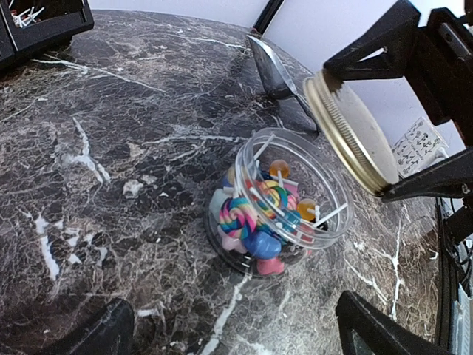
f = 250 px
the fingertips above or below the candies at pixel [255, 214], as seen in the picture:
Below
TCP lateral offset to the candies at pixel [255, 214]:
Right 1.1 cm
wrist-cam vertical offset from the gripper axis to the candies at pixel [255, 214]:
Up 1.3 cm
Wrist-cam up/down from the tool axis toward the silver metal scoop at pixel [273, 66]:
Up
